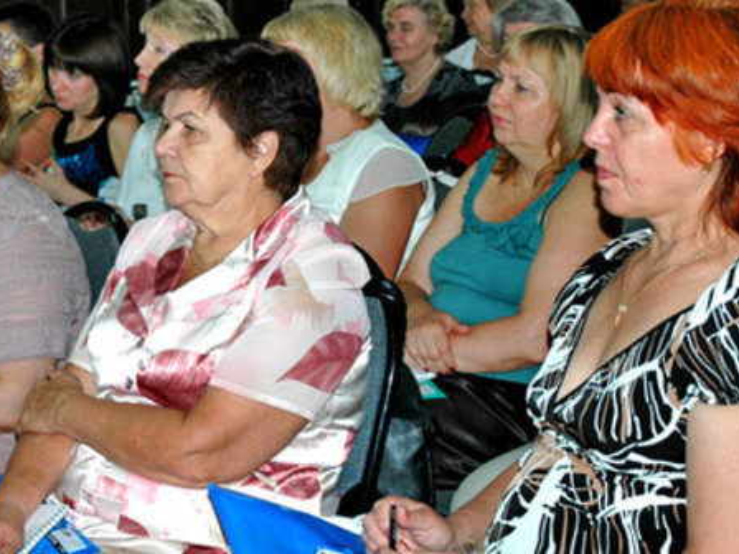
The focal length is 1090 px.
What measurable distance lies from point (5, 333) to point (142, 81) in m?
1.79

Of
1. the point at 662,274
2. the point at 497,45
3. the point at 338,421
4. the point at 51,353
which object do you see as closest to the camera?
the point at 662,274

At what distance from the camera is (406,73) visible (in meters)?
5.99

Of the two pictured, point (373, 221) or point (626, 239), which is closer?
point (626, 239)

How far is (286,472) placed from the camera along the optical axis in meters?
1.80

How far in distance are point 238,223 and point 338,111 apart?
125 centimetres

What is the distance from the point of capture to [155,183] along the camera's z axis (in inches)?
145

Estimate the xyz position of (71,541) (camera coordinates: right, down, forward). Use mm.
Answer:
(-492, 438, 1774)

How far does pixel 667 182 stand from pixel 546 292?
3.19 ft

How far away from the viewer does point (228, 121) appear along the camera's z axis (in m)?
1.88

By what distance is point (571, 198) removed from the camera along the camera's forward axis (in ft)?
8.08

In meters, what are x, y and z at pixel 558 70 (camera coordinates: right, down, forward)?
(0.45, -0.50, 2.64)

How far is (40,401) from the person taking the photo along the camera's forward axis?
6.27ft

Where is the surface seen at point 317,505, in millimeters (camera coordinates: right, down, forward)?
(-87, 383, 1818)

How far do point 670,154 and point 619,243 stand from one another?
331 millimetres

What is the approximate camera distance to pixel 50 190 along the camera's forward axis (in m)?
3.87

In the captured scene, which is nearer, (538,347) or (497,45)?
(538,347)

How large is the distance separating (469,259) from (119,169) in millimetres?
1920

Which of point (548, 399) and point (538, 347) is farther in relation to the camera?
point (538, 347)

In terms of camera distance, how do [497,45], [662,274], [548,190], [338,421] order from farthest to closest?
[497,45] → [548,190] → [338,421] → [662,274]

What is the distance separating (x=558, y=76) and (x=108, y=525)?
1517mm

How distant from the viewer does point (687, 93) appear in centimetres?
138

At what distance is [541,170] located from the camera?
2.66 meters
